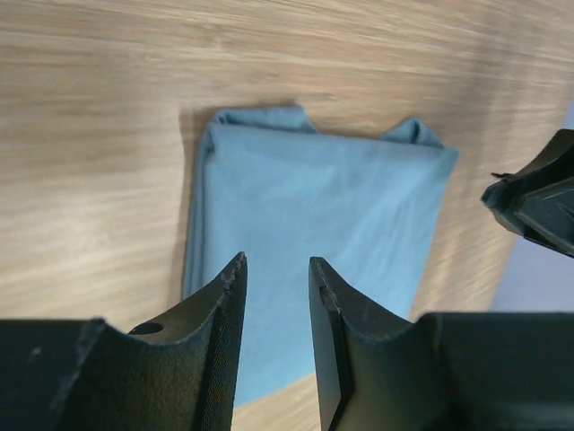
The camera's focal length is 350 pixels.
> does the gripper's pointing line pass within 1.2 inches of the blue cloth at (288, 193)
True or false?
False.
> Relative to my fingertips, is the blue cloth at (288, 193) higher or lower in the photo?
The blue cloth at (288, 193) is higher in the photo.
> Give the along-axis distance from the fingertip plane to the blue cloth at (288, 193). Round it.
It's 0.09 meters.
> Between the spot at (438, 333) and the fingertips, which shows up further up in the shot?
In the shot, the fingertips appear further up.
